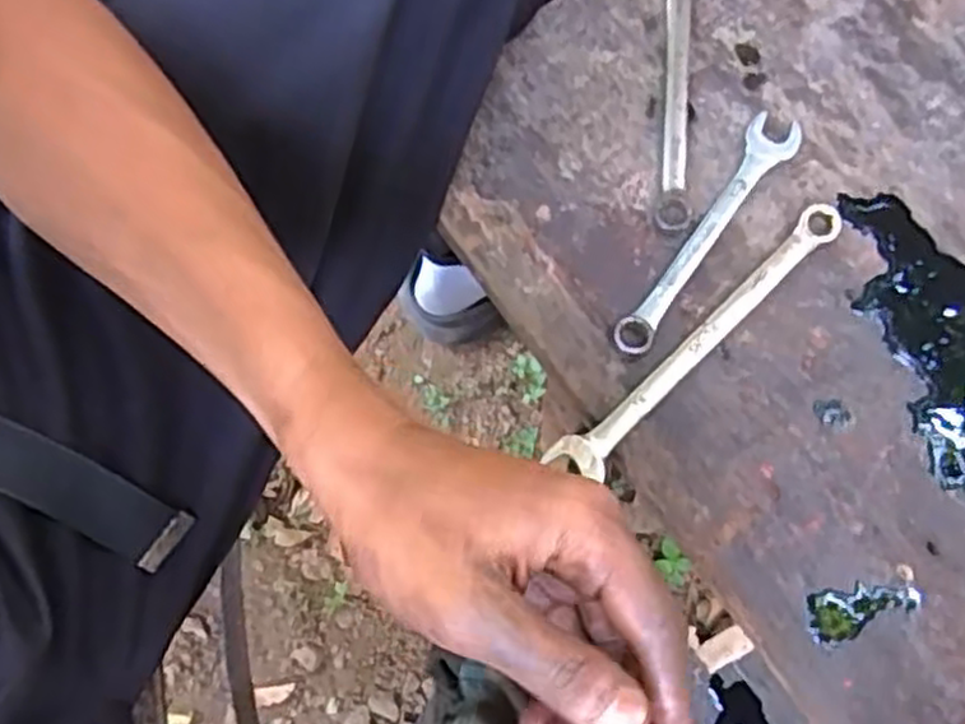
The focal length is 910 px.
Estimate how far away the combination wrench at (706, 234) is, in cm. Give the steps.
Edges: (795, 122), (621, 352)
True span across the line of sight ~ 13.8 cm
Span in the image = sqrt((795 - 621)**2 + (352 - 122)**2) = 288 px
Depth = focal length * true span / span in the image = 910 * 13.8 / 288 = 43.6 cm
